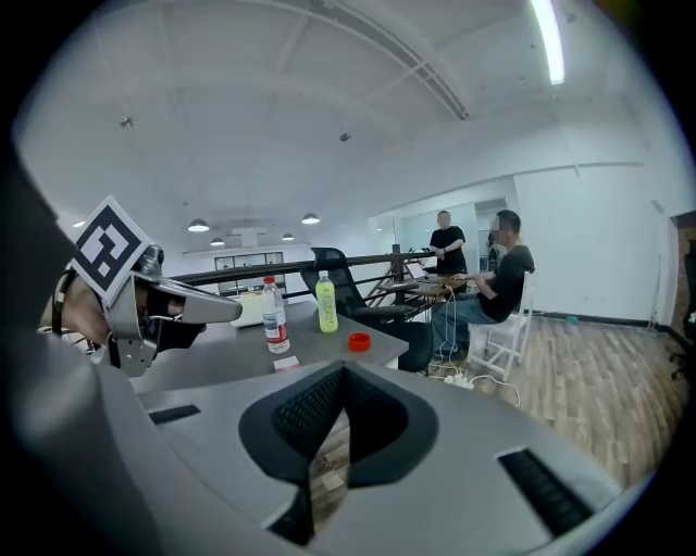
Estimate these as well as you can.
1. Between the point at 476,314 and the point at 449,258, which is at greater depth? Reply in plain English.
In terms of distance to the camera, between the point at 476,314 and the point at 449,258 the larger belongs to the point at 449,258.
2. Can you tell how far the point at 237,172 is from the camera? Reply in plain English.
The depth of the point at 237,172 is 108.3 inches.
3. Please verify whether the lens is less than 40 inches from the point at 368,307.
Yes.
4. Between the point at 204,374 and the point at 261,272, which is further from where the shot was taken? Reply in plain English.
Of the point at 261,272 and the point at 204,374, the more remote from the camera is the point at 261,272.
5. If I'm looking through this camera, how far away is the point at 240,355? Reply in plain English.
The depth of the point at 240,355 is 15.8 inches.
